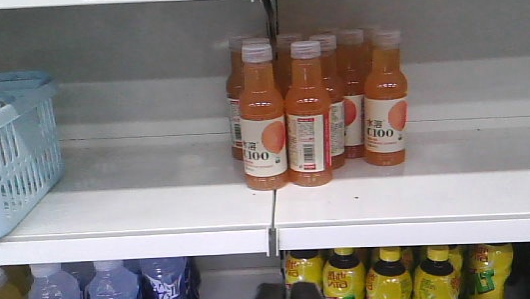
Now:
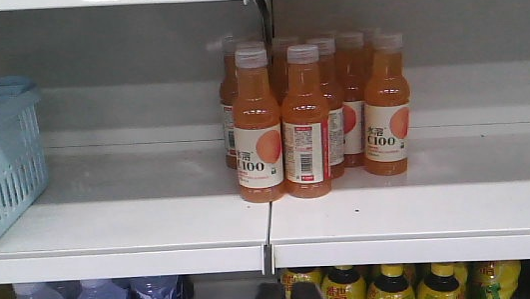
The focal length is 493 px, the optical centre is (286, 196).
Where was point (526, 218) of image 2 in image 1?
[516, 204]
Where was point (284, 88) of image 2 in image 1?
[288, 82]
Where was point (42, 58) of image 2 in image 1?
[56, 54]
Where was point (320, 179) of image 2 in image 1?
[322, 168]
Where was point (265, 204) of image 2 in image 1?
[270, 192]
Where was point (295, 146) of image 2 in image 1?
[298, 137]
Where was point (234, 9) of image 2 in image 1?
[241, 8]
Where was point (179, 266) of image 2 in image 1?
[187, 248]
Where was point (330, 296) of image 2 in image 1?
[331, 280]
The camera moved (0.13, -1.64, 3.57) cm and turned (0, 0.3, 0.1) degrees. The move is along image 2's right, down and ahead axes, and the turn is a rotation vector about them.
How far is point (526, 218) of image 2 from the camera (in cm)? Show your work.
Match in image 1: (516, 204)
Lens distortion: small
Corrected for the turn = (516, 204) rotated by (0, -0.3, -0.1) degrees = (513, 204)
Parallax in y = 204 − 218 = -14 px
Pixels from centre = 204 − 196 = 8 px
Depth = (focal length × move down − pixels from centre × move ahead) / parallax = (493 × (-1.64) − 8 × 3.57) / (-14) = (-808.52 − 28.56) / (-14) = -837.08 / (-14) = 59.8 cm
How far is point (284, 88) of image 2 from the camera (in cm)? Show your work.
Match in image 1: (288, 82)
Lens distortion: small
Corrected for the turn = (288, 82) rotated by (0, -0.3, -0.1) degrees = (285, 82)
Parallax in y = 82 − 88 = -6 px, too small to triangulate
Depth by eye ≈ 65.4 cm
